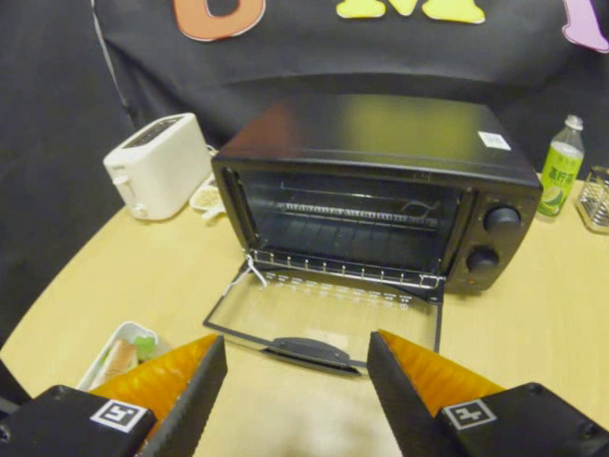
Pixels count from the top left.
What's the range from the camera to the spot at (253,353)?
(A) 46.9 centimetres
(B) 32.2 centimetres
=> (B)
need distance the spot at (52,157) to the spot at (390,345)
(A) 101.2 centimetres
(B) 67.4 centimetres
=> (A)
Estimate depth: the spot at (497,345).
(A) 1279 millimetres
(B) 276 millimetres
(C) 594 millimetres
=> (B)
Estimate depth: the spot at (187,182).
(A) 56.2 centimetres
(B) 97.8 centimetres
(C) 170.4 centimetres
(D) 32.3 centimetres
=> (A)
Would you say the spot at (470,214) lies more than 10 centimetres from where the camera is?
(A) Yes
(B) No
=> (A)
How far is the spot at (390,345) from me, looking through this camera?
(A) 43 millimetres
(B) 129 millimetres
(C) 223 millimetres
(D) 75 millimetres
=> (B)
